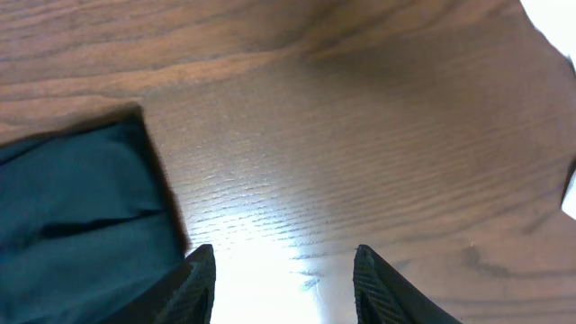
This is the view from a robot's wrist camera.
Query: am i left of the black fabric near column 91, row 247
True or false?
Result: false
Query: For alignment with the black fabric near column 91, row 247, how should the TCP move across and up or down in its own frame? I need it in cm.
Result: left 16.2, then down 9.5
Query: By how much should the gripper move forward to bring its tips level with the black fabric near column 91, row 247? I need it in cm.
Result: 11.6
